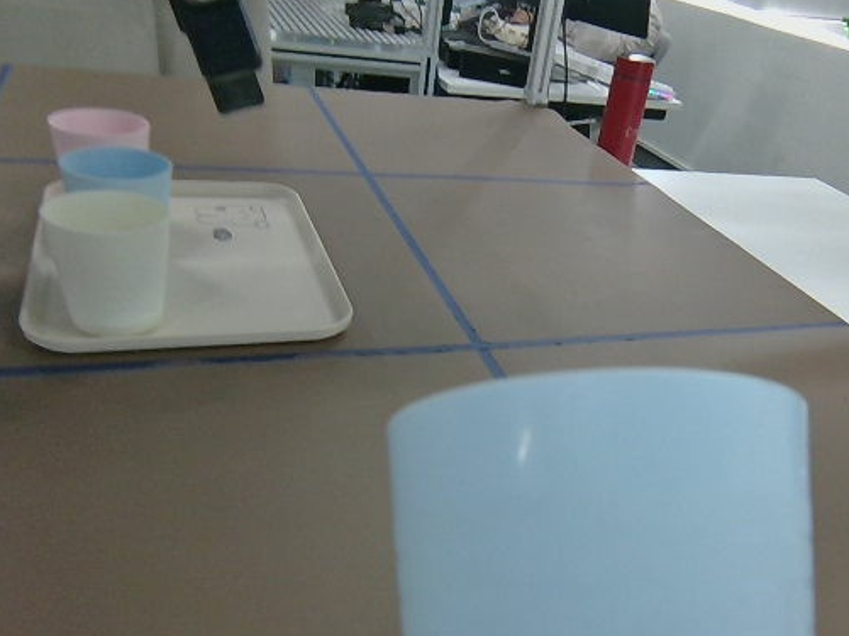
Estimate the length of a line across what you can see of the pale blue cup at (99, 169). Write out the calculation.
True span ≈ 8.2 cm
Edge pixels: (57, 164), (170, 178)
Span in the image = √((170 − 57)² + (178 − 164)²) = 114 px
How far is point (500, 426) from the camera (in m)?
0.109
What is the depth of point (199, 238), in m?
0.697
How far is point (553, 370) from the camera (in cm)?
61.2
